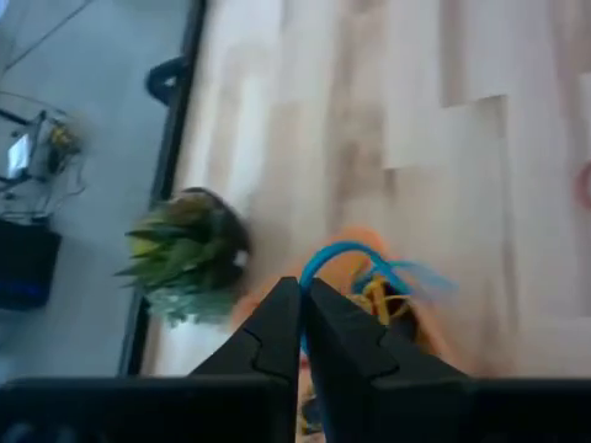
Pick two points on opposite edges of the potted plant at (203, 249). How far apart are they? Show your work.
Real size ≈ 10.9 cm
Edges: (147, 299), (239, 219)
Size in pixels = √((239 − 147)² + (299 − 219)²) = 122 px
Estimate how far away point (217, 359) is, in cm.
6.3
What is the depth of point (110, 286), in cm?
202.5
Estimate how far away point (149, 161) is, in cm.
212.8
